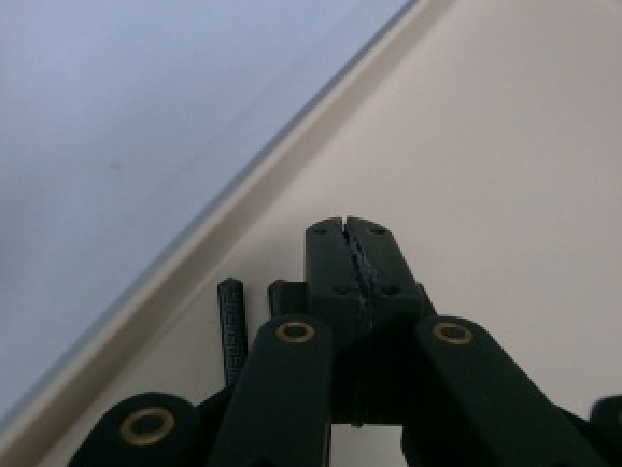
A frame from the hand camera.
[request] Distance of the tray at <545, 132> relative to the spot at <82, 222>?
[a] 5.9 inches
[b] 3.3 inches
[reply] a
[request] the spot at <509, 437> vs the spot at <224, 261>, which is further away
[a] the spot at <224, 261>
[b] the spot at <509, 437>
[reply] a
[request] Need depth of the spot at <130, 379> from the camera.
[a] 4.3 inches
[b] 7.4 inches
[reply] a
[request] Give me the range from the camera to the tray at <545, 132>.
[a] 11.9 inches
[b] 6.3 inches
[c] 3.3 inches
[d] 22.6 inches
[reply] b
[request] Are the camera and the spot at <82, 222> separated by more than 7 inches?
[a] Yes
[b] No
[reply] b
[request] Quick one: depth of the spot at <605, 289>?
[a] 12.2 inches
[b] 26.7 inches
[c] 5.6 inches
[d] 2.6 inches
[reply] c
